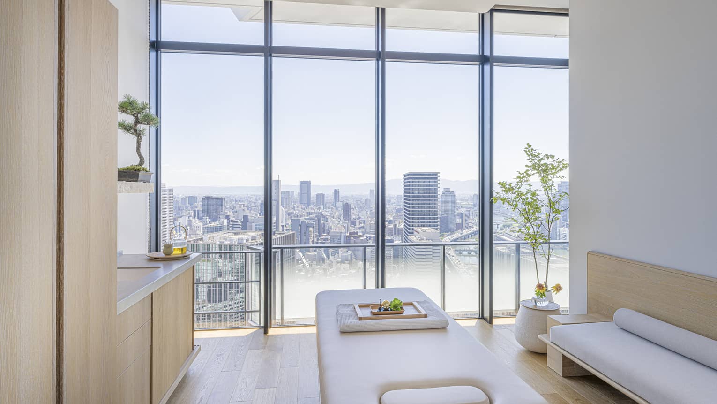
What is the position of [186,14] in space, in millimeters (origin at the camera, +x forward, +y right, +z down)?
(3568, -1605, -1751)

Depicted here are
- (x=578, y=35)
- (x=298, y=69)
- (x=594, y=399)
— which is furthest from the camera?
(x=298, y=69)

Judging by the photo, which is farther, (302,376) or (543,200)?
(543,200)

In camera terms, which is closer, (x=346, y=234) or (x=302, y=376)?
(x=302, y=376)

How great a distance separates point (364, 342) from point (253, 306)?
6.48 feet

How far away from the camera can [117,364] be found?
1.62m

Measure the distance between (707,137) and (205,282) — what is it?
3.87 meters

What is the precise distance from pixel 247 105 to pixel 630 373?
345 centimetres

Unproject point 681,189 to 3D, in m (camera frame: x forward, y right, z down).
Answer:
(2.24, 1.90, -0.07)

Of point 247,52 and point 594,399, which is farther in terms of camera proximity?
point 247,52

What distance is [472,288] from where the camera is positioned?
12.9 ft

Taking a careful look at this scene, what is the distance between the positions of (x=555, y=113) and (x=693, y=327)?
2498 millimetres

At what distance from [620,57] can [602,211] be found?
43.3 inches

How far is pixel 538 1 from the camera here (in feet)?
12.1

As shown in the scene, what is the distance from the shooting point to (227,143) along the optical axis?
363 cm

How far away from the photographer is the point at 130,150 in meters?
3.20

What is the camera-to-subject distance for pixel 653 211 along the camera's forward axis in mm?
2430

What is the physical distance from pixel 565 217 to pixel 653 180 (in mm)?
1591

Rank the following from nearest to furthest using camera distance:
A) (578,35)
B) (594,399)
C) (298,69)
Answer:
1. (594,399)
2. (578,35)
3. (298,69)

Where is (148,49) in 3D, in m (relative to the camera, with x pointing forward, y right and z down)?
(3.47, -1.91, -1.38)

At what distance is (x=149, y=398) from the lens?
1.98 meters

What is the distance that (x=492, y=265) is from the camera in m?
3.84

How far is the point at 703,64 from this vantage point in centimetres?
212
